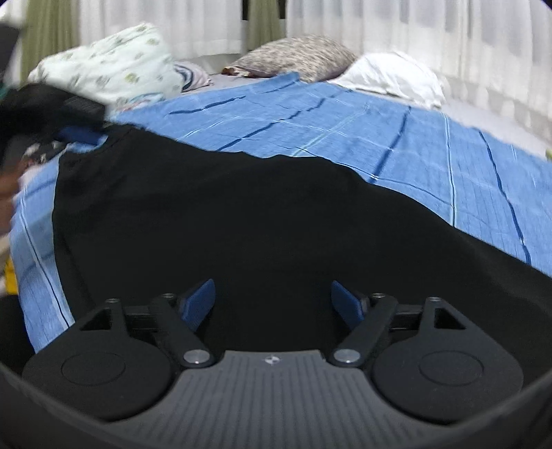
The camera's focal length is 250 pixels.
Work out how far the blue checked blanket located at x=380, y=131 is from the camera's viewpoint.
approx. 43.3 centimeters

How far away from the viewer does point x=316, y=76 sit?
approx. 100.2 centimeters

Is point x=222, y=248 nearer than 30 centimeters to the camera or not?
yep

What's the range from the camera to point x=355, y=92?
approx. 71.4 centimeters

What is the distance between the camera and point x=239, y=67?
approx. 111.7 centimeters

